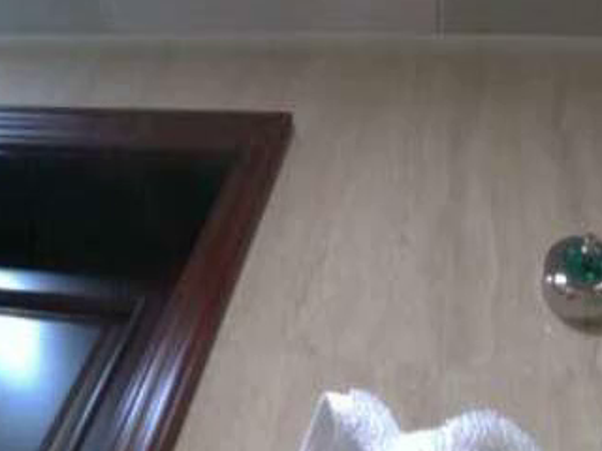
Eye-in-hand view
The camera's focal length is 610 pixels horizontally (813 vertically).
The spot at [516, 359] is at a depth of 58.5 centimetres.
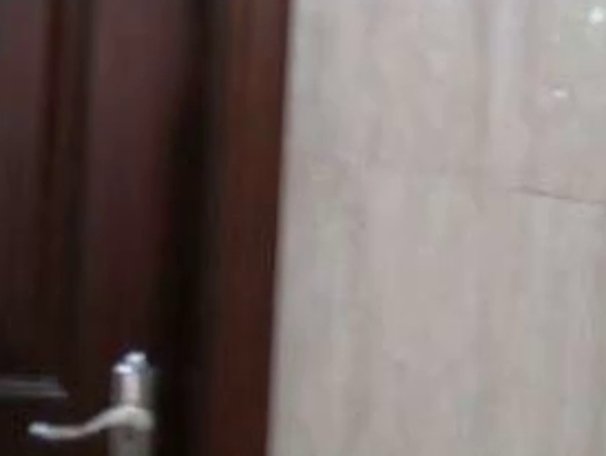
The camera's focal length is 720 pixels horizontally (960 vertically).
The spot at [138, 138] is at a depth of 74.3 centimetres.
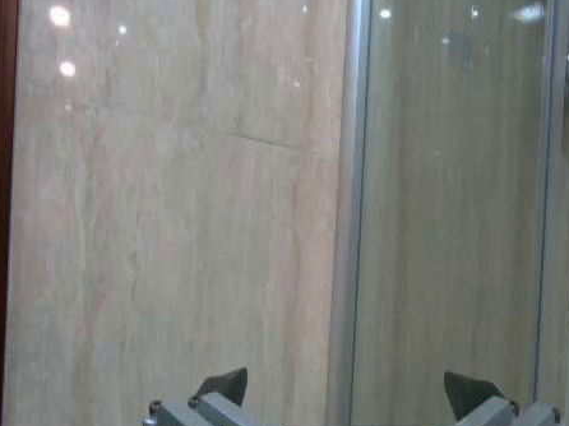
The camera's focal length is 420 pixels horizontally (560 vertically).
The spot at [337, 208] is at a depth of 74.9 centimetres.
